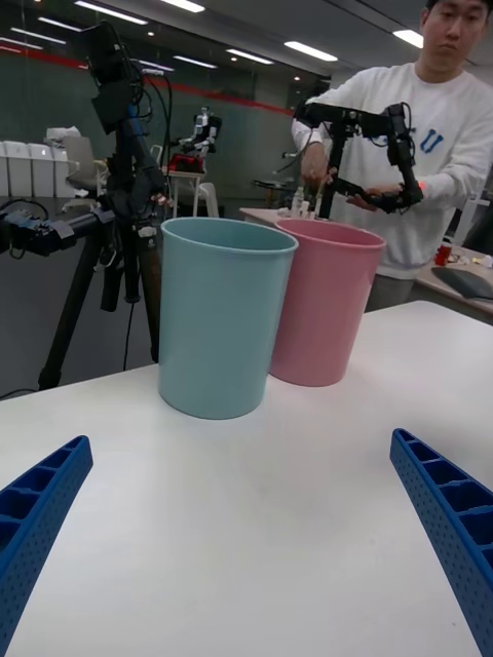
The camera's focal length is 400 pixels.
Please give distance of the spot at 140,340 from the spot at 248,417. In m, please. Format: JSON
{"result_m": 1.71}

Which is nearer to the camera, would you say: the spot at 54,104 or the spot at 206,138? Format: JSON
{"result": "spot at 206,138"}

Tell me the distance between the spot at 54,104 and the spot at 269,125. In m, please. Format: JSON
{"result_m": 2.60}

Tell me: the spot at 189,427 or the spot at 269,125, which is nearer the camera? Format: JSON
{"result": "spot at 189,427"}

What's the depth to the spot at 317,40 (m)? Format: JSON
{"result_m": 4.52}

How far away does the spot at 140,340 sit from the point where this was shot (m)? Format: JSON
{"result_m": 2.12}

